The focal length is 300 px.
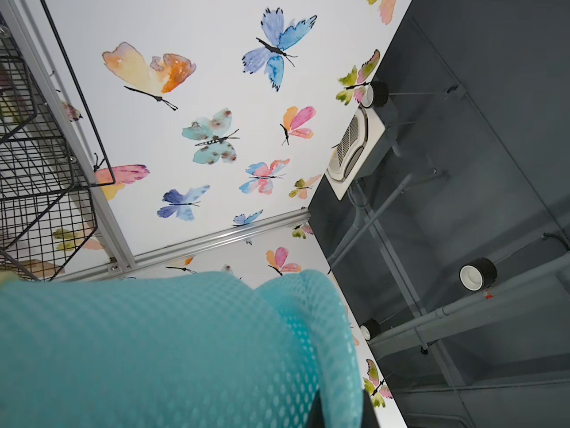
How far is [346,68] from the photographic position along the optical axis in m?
0.609

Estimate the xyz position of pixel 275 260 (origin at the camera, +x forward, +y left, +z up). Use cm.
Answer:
(96.7, 2.4, -14.2)

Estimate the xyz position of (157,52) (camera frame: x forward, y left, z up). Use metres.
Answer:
(0.474, 0.173, 0.210)

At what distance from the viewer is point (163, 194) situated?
0.722 metres

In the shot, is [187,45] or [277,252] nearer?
[187,45]

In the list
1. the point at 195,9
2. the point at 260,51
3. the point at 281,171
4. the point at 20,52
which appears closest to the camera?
the point at 20,52

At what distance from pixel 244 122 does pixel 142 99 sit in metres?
0.180

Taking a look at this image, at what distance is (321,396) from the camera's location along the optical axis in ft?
0.242

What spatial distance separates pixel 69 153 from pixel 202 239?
0.466 m

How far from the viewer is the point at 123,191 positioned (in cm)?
67.1

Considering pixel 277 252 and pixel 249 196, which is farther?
pixel 277 252

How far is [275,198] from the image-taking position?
3.029 ft

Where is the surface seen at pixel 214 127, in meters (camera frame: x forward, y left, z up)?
(0.620, 0.129, 0.154)

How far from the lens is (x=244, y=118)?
62.8cm

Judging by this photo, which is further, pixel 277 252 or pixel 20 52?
pixel 277 252

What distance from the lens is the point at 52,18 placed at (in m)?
0.404

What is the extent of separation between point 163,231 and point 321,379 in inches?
32.16

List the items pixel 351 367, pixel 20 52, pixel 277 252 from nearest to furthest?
pixel 351 367 → pixel 20 52 → pixel 277 252

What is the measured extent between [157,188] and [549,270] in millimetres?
1947

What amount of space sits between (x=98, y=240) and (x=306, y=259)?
548 mm

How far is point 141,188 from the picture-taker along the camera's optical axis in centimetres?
68.3

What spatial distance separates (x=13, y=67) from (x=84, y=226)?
1.156ft

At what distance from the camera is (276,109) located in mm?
636
